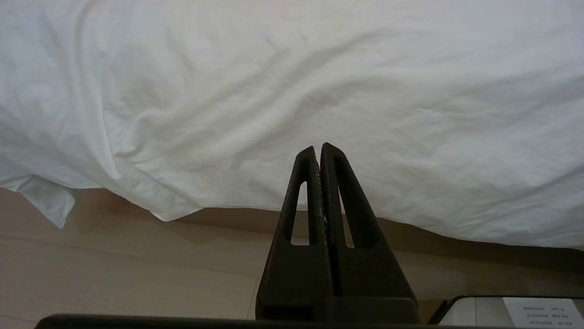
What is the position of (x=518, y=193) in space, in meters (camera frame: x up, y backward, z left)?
(-0.031, -0.371, -0.281)

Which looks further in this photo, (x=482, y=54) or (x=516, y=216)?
(x=516, y=216)

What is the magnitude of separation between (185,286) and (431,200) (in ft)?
2.115

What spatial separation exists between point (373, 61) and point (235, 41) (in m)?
0.184

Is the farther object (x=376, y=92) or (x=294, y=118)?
(x=294, y=118)

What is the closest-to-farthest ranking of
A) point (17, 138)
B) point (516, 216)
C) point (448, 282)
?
point (516, 216)
point (17, 138)
point (448, 282)

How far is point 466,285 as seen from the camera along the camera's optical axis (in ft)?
2.362

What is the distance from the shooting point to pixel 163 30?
42.4 centimetres

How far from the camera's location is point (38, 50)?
18.14 inches

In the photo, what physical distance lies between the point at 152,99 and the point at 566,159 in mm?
536

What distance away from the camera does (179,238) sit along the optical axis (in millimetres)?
857

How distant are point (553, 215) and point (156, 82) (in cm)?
56.0

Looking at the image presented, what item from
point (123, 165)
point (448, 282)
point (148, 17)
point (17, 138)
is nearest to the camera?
point (148, 17)

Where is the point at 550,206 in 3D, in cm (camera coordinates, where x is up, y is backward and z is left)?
(-4.8, -38.1, -32.8)

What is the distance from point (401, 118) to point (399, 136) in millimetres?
22

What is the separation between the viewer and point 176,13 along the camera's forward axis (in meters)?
0.430

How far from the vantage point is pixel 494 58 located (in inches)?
13.40

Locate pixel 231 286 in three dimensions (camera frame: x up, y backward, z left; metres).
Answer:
(-0.296, -0.756, 0.155)

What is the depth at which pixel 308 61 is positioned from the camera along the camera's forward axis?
14.93 inches

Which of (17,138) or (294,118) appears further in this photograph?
(17,138)

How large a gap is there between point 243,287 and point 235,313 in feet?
0.202

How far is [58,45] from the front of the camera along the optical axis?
0.454 meters

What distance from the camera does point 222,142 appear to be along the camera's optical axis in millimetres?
422
